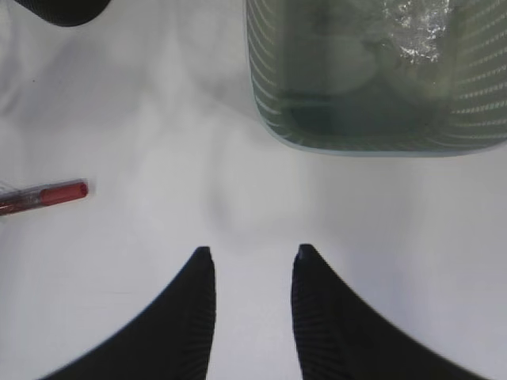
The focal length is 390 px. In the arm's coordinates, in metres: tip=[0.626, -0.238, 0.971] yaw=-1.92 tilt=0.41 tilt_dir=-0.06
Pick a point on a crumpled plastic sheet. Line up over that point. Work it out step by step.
Crumpled plastic sheet: pixel (417, 30)
Going straight down, the gripper lands at: (275, 200)
Gap right in the image ≈ 0.101 m
Gap up in the image ≈ 0.122 m
Image right, in the arm's axes = (cos(yaw), sin(yaw)) = (cos(-1.92), sin(-1.92)) = (-0.342, -0.940)
Image up, in the arm's axes = (-sin(yaw), cos(yaw)) = (0.940, -0.342)
Move = gap right × image right + gap up × image up = 0.101 × (-0.342, -0.940) + 0.122 × (0.940, -0.342) = (0.080, -0.137) m
New position = tip + move = (0.626, -0.238) + (0.080, -0.137) = (0.706, -0.375) m
Length of the move = √(0.080² + (-0.137)²) = 0.159 m
Already lined up (within 0.02 m)? 0.159 ≥ 0.02, so no
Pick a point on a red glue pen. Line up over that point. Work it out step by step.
Red glue pen: pixel (47, 195)
Going straight down, the gripper lands at: (275, 200)
Gap right in the image ≈ -0.177 m
Gap up in the image ≈ 0.004 m
Image right, in the arm's axes = (cos(yaw), sin(yaw)) = (cos(-1.92), sin(-1.92)) = (-0.342, -0.940)
Image up, in the arm's axes = (-sin(yaw), cos(yaw)) = (0.940, -0.342)
Move = gap right × image right + gap up × image up = -0.177 × (-0.342, -0.940) + 0.004 × (0.940, -0.342) = (0.064, 0.165) m
New position = tip + move = (0.626, -0.238) + (0.064, 0.165) = (0.690, -0.073) m
Length of the move = √(0.064² + 0.165²) = 0.177 m
Already lined up (within 0.02 m)? 0.177 ≥ 0.02, so no
